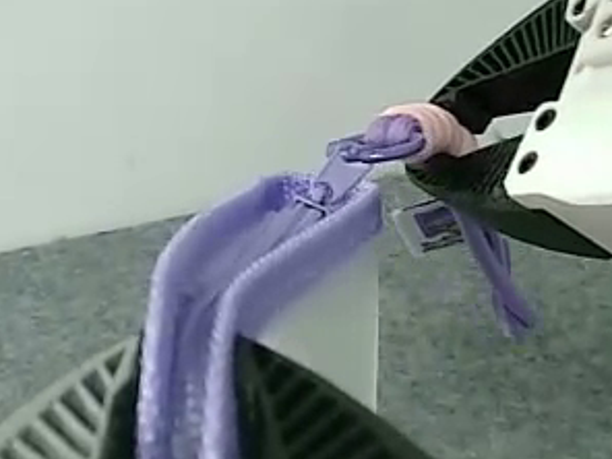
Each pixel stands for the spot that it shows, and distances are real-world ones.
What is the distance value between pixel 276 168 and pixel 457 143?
31.0 cm

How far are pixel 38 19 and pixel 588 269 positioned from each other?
0.341 metres

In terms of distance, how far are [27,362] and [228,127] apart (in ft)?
0.583

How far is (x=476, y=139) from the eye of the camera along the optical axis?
0.279m

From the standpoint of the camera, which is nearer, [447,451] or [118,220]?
[447,451]

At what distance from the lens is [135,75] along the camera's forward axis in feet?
1.692

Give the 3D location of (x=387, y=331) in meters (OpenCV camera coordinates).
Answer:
(0.044, 0.056, 0.515)

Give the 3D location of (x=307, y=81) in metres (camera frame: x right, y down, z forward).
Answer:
(0.001, -0.088, 0.552)

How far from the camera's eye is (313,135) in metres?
0.573

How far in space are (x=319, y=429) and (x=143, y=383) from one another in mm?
24

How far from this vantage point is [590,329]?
0.516 m

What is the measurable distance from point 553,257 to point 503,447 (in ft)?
0.502

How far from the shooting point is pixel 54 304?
53.2 cm

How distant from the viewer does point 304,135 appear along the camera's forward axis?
57.2 cm

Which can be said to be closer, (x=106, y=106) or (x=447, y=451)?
(x=447, y=451)

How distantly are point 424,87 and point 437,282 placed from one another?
0.122 meters

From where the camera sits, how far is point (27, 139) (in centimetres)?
51.8

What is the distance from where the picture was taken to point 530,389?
48.0cm

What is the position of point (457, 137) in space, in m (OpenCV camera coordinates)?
(0.044, -0.027, 0.272)

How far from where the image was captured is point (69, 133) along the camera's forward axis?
523 millimetres
